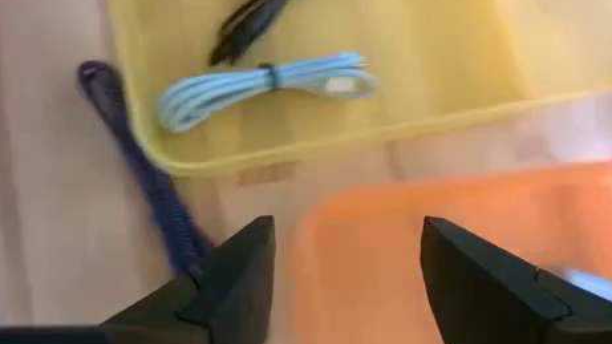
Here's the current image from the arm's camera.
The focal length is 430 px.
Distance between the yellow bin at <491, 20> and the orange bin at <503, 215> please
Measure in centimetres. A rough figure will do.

around 13 centimetres

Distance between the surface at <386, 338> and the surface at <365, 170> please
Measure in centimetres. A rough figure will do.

around 9 centimetres

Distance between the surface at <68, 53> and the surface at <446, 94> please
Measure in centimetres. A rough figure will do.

around 21 centimetres

